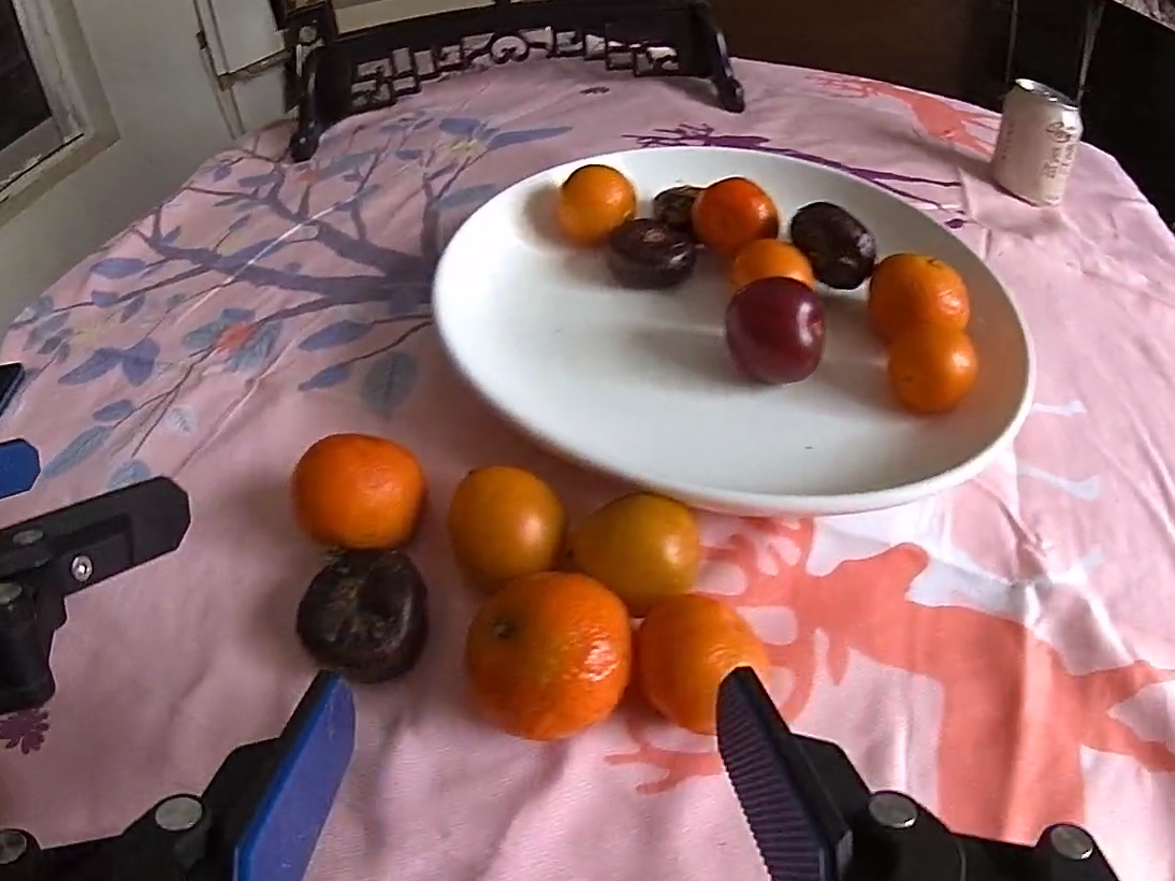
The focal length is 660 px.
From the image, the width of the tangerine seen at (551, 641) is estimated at 4.2 cm.
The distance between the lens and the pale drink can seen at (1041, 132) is 30.9 cm.
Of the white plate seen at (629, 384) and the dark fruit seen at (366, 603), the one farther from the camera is the white plate.
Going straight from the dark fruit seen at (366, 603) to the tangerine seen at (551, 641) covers 6.1 cm.
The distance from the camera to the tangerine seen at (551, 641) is 15.5 cm.
